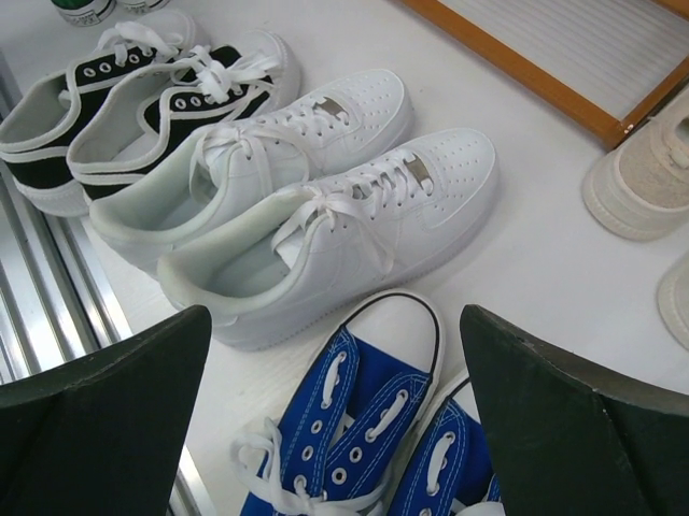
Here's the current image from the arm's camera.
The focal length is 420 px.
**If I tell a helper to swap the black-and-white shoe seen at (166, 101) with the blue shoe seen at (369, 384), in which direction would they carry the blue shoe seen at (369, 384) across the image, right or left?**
left

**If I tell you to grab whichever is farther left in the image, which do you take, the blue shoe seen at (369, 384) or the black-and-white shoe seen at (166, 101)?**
the black-and-white shoe

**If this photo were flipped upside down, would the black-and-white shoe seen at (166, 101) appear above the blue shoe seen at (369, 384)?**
no

